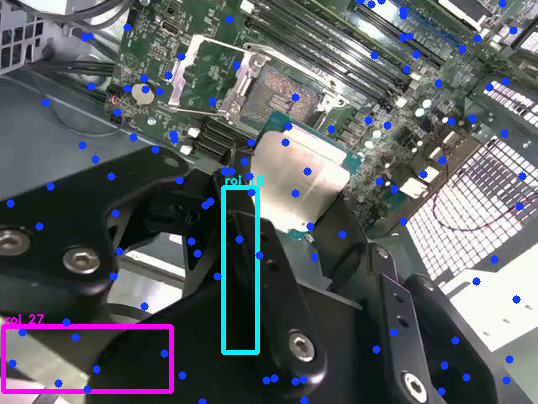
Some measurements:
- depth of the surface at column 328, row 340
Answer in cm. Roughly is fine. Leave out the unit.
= 8
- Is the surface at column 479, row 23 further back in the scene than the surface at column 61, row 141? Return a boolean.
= false
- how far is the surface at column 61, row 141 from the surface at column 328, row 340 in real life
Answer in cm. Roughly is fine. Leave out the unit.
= 27
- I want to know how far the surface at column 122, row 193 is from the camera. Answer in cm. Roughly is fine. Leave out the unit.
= 8
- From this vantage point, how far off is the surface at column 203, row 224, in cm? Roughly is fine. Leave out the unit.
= 11
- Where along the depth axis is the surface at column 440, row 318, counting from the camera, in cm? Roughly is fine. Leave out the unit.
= 10
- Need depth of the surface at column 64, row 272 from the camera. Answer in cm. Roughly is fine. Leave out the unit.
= 6
